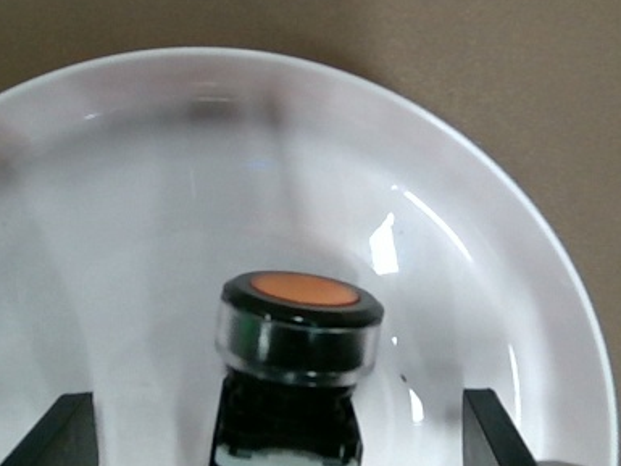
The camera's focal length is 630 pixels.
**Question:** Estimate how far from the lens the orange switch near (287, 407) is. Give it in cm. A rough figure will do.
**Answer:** Approx. 12 cm

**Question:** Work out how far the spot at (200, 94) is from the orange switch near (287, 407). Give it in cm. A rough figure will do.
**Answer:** Approx. 7 cm

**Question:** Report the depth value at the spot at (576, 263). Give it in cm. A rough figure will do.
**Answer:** Approx. 16 cm

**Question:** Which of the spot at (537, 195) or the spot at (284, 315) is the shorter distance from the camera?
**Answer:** The spot at (284, 315)

